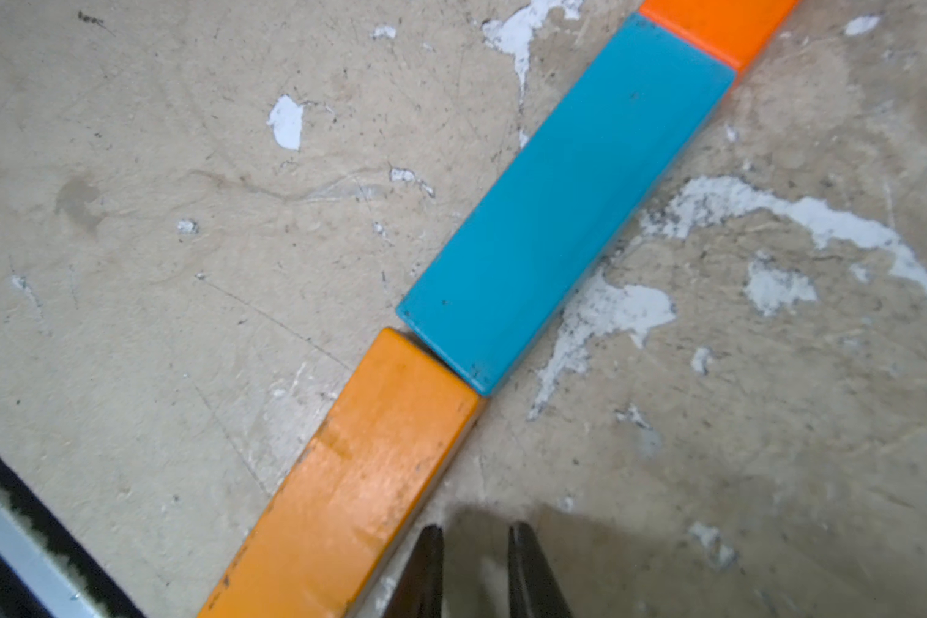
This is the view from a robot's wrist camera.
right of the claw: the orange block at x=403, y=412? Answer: No.
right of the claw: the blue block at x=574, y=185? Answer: Yes.
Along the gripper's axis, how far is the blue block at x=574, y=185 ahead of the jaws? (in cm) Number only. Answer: 3.5
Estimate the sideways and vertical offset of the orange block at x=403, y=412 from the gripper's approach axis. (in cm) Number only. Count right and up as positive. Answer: (-1.6, 2.8)
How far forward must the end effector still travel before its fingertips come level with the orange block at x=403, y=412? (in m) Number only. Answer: 0.012
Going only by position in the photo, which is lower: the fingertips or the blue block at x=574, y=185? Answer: The fingertips.
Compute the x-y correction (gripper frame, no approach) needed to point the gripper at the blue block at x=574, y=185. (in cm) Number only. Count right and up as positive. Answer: (2.3, 7.0)
